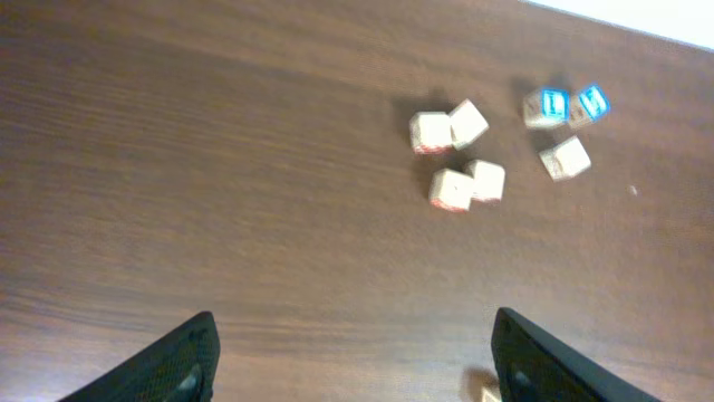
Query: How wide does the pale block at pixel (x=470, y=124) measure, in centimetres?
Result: about 3.6cm
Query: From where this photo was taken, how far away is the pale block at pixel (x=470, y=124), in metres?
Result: about 0.360m
